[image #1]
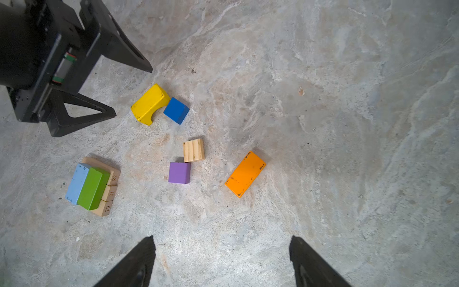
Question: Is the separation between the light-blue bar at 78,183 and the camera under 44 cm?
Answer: Yes

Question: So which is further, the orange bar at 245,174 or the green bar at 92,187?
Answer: The green bar

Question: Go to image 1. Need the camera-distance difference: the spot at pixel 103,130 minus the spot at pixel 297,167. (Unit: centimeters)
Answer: 8.5 cm

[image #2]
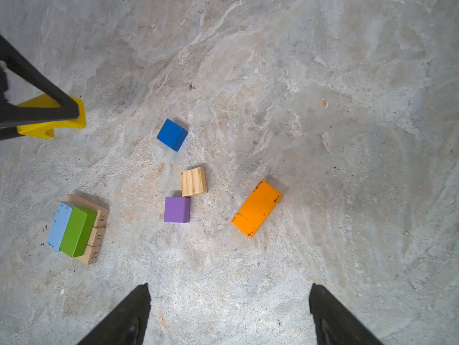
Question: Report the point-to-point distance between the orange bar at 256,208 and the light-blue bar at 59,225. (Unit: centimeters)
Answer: 27.9 cm

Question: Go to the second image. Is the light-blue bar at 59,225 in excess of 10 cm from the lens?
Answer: Yes

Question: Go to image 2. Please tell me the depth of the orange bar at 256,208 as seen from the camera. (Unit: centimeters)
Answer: 21.4 cm

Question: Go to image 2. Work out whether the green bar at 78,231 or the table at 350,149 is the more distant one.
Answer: The green bar

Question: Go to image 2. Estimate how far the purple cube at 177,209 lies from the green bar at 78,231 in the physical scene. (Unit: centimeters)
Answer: 14.6 cm

